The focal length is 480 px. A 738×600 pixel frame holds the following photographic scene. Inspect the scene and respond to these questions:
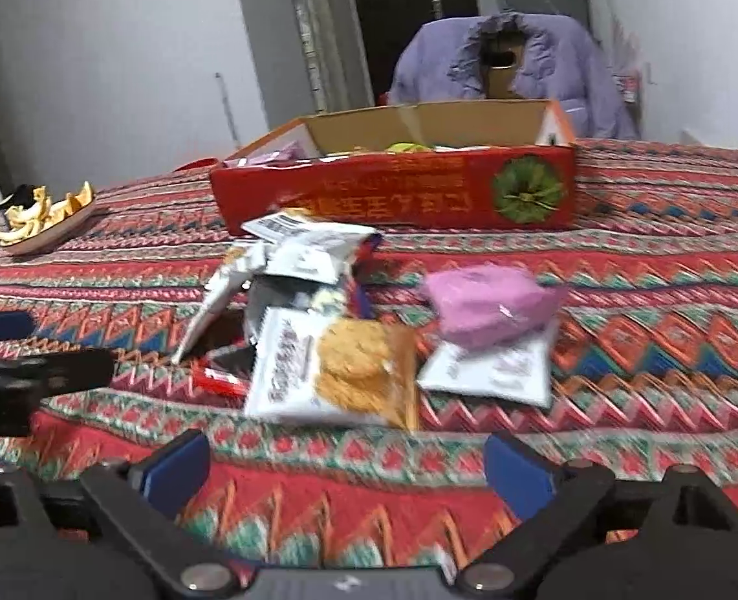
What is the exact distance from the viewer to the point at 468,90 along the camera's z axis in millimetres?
1112

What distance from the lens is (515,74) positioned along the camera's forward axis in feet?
3.493

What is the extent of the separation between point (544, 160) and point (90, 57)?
3.539 m

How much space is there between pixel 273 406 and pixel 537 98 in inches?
43.03

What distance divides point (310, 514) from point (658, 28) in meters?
1.803

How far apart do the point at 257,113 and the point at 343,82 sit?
1.602 meters

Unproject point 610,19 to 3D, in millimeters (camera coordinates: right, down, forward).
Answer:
(1201, -1397, 1869)

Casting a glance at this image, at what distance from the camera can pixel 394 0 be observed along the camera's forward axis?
4.013 meters

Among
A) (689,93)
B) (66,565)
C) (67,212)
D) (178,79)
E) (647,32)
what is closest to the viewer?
(66,565)

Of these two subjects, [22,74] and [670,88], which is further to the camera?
[22,74]

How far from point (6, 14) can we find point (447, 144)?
417.2cm

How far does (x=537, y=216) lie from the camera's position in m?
0.365

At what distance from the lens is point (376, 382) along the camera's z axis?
0.228 m

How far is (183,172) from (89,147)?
10.238 ft

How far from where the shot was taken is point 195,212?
0.554m

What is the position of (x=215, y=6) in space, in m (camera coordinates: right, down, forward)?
(-0.887, -1.760, 2.372)

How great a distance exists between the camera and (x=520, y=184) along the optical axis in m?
0.353

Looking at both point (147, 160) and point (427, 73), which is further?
point (147, 160)

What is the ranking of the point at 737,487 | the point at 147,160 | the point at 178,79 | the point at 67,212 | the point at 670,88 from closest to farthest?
the point at 737,487 < the point at 67,212 < the point at 670,88 < the point at 178,79 < the point at 147,160

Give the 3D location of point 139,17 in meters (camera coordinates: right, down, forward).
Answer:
(-1.456, -1.851, 2.466)

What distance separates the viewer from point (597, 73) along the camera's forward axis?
0.997m

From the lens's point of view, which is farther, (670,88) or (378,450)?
(670,88)

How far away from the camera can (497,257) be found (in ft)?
1.127
